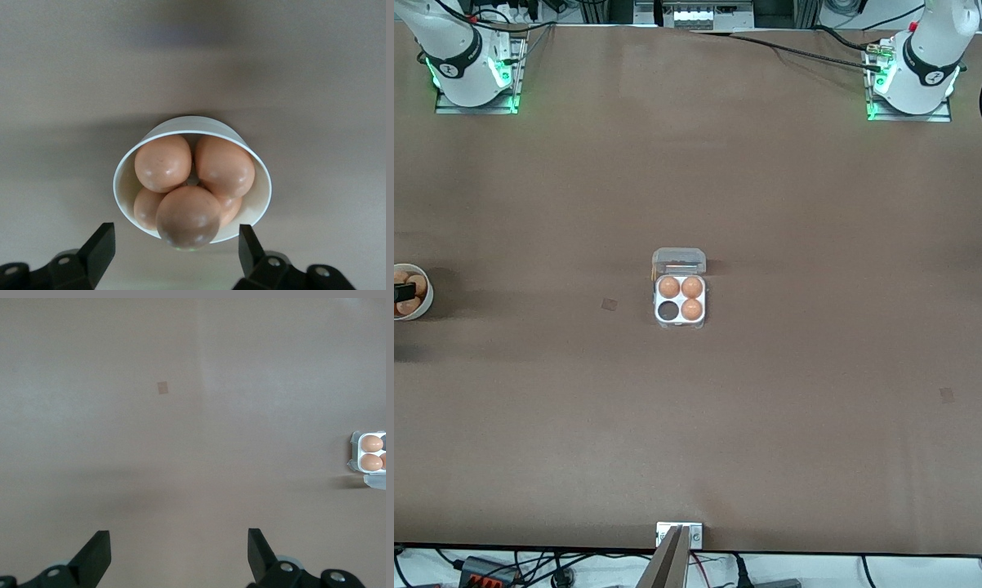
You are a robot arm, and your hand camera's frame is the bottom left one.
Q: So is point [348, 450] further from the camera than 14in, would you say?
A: Yep.
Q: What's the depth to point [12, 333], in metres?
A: 0.567
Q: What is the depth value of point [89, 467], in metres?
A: 0.600
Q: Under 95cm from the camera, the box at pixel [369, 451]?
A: Yep.
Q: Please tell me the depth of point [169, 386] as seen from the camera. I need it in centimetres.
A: 58.0
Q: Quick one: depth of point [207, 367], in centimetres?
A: 57.5
